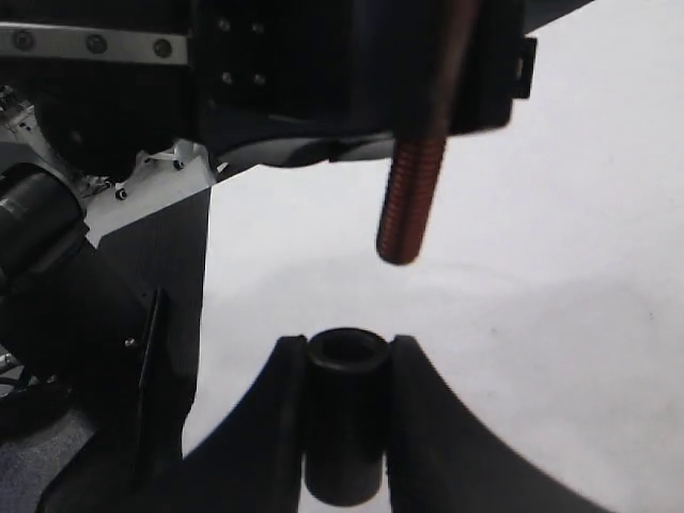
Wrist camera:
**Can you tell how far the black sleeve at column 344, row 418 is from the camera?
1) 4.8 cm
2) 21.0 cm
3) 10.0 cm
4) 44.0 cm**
3) 10.0 cm

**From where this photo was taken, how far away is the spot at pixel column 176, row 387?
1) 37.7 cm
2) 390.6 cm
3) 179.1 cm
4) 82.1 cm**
1) 37.7 cm

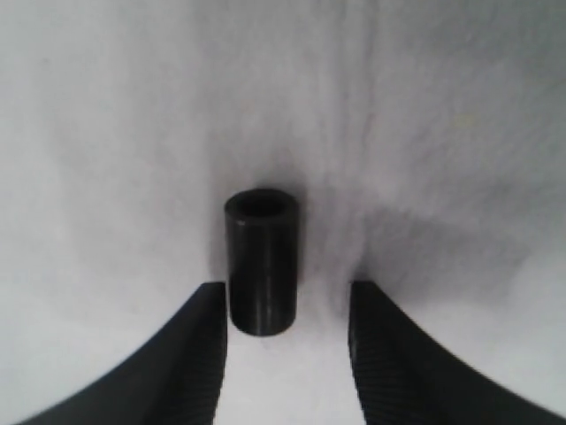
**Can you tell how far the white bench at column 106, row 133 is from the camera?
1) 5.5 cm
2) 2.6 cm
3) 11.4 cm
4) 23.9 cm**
3) 11.4 cm

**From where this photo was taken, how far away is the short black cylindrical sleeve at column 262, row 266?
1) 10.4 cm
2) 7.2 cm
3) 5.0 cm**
1) 10.4 cm

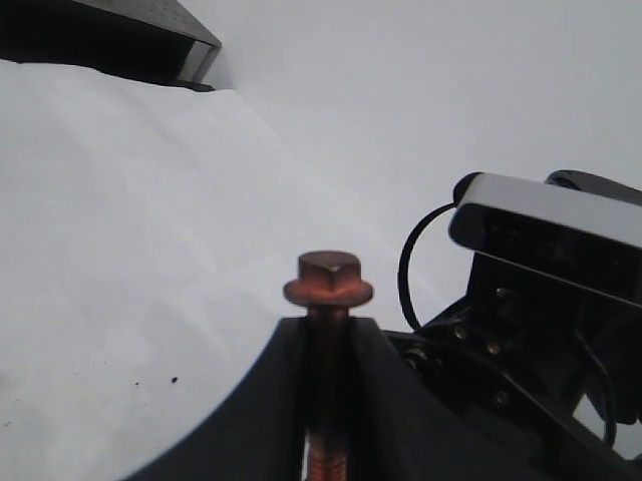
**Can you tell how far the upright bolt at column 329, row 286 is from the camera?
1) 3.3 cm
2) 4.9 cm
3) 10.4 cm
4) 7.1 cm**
3) 10.4 cm

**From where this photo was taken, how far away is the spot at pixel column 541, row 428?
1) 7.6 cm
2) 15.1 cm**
2) 15.1 cm

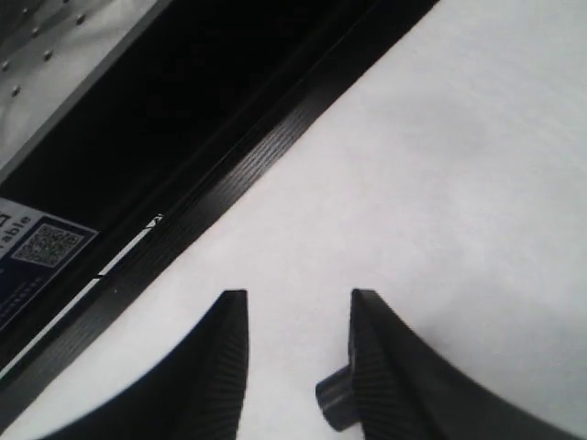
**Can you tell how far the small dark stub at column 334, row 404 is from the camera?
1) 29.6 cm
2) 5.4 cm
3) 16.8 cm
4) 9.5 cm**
3) 16.8 cm

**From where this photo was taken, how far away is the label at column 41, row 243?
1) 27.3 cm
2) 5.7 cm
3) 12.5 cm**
1) 27.3 cm

